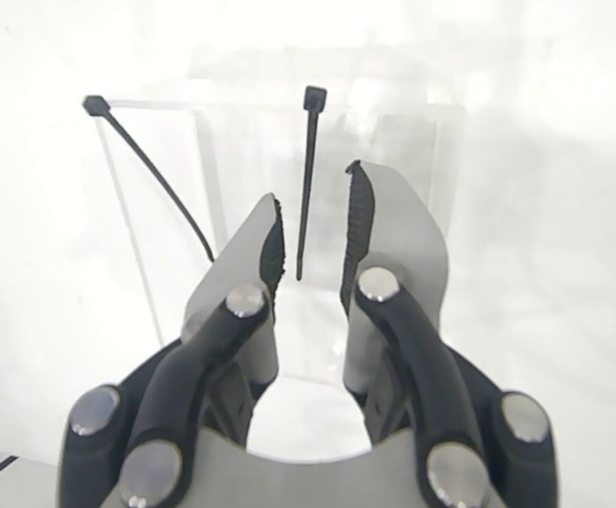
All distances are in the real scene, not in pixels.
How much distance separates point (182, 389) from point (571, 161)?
4.94 inches

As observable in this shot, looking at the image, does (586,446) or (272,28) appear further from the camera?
(586,446)

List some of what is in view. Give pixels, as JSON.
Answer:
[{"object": "curved zip tie", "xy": [152, 166]}, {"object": "clear plastic holder", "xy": [241, 138]}, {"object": "straight zip tie", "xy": [308, 155]}]

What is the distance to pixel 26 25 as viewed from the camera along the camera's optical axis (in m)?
0.135

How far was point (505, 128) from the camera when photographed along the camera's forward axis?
0.386ft

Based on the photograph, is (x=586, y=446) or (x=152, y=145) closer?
(x=152, y=145)

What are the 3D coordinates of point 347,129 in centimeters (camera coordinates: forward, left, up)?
(13.0, -1.5, 4.3)

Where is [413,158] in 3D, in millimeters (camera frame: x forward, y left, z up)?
(130, -37, 33)

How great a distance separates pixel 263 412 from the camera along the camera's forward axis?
23.0cm

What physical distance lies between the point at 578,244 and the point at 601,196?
1.9 centimetres

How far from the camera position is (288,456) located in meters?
0.246

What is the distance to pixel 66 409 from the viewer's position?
287mm

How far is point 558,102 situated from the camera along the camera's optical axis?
110 mm

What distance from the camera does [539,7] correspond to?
0.320ft

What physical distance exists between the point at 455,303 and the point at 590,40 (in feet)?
0.324

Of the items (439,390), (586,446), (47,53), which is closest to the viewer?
(439,390)

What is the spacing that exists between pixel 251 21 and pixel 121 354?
0.195 metres

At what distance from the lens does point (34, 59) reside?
142mm
